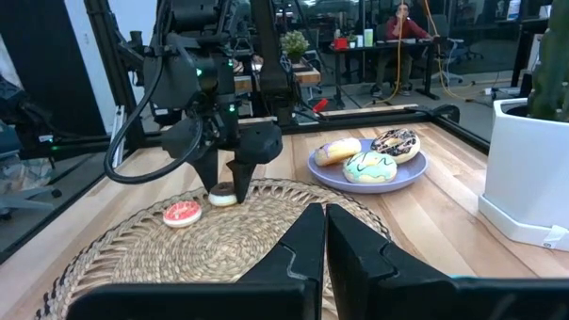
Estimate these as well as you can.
Prompt: Please say distance from gripper finger tip until the purple plate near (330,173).
[A] 40.8 cm
[B] 19.5 cm
Response: A

